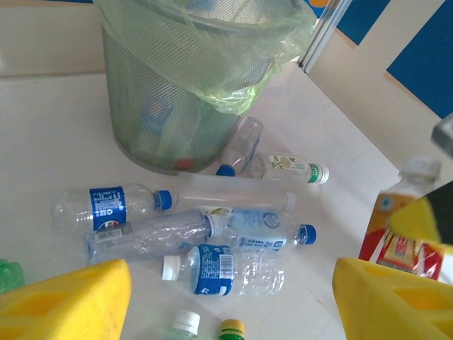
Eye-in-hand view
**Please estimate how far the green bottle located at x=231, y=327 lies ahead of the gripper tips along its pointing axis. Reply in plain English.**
The fingertips would draw level with the green bottle located at x=231, y=327 after a forward move of 6.0 inches.

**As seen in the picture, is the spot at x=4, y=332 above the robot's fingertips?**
No.

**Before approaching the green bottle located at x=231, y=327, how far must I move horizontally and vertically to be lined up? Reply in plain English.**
The gripper is lined up with the green bottle located at x=231, y=327 once it moves 0.1 inches to the right and 9.9 inches down.

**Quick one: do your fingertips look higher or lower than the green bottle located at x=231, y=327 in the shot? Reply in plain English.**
The fingertips are higher in the shot.

